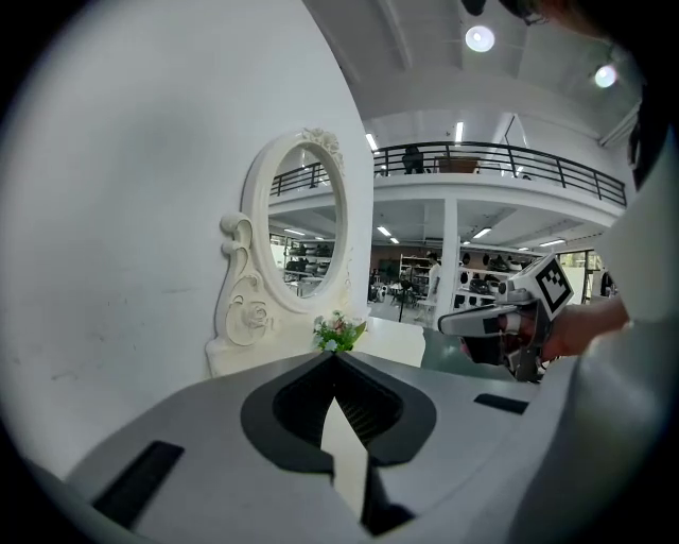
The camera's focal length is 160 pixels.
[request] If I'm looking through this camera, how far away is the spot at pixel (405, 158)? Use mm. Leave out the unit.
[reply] 3024
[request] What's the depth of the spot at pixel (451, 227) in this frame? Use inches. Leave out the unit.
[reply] 91.8
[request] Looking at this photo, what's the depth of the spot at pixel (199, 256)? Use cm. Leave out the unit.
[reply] 27.7
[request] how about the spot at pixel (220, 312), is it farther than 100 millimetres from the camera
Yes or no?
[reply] yes
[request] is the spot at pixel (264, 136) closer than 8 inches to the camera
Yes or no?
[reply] no
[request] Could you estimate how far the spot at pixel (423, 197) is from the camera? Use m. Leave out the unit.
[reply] 2.594
